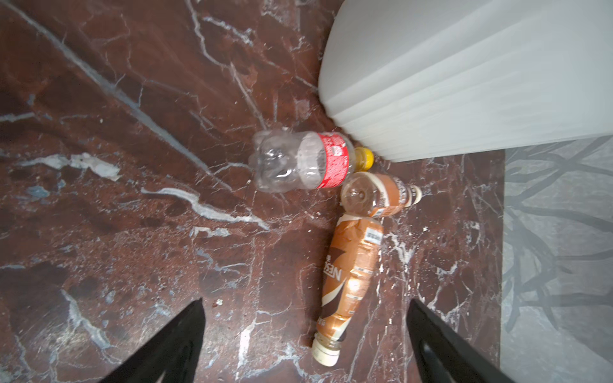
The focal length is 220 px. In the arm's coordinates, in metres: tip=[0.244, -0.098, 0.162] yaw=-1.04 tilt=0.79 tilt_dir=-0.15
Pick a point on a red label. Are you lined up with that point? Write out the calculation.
Red label: pixel (337, 152)
Where the gripper would land if lowered vertically: (223, 260)
Offset right in the picture ≈ 0.099 m
Offset up in the picture ≈ 0.105 m
Picture right, in the arm's axes = (cos(yaw), sin(yaw)) = (cos(-1.04), sin(-1.04)) = (0.506, -0.862)
Picture up, in the arm's axes = (-sin(yaw), cos(yaw)) = (0.862, 0.506)
Move = offset right × picture right + offset up × picture up = 0.099 × (0.506, -0.862) + 0.105 × (0.862, 0.506) = (0.141, -0.032) m
Goal = tip + move = (0.244, -0.098) + (0.141, -0.032) = (0.385, -0.130) m
Length of the move = √(0.141² + (-0.032)²) = 0.145 m
Lined up (within 0.02 m)? 0.145 ≥ 0.02, so no
